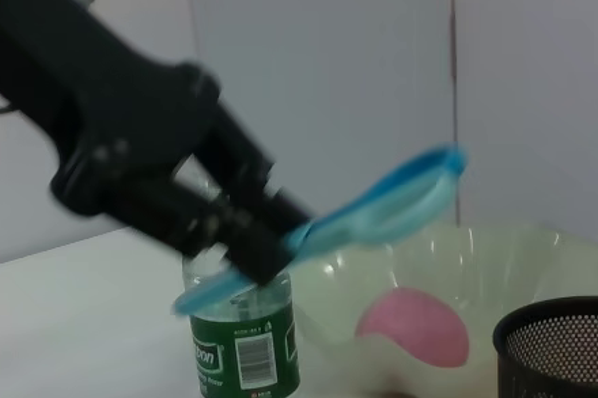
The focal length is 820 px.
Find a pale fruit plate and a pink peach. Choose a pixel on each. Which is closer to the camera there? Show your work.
Pale fruit plate: pixel (508, 270), depth ≈ 57.5 cm
Pink peach: pixel (413, 329), depth ≈ 47.7 cm
Compare the depths: 47.7 < 57.5
Closer to the camera: pink peach
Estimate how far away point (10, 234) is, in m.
0.89
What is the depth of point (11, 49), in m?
0.31
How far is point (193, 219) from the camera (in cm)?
32.1
